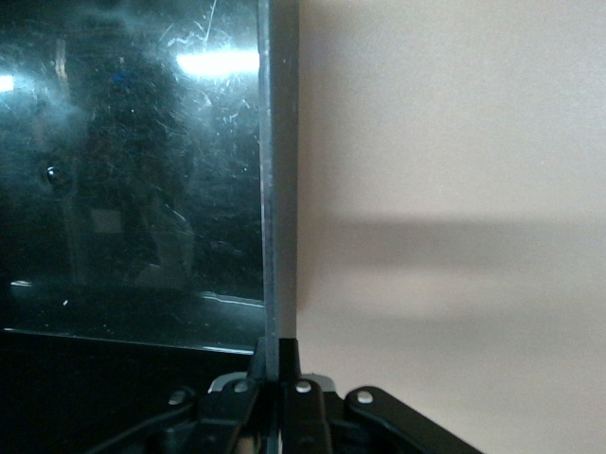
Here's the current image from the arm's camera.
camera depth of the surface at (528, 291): 22.7 centimetres.
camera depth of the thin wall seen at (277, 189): 12.7 centimetres.
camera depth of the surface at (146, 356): 23.7 centimetres.
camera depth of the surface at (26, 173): 23.4 centimetres.
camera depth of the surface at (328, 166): 22.6 centimetres.
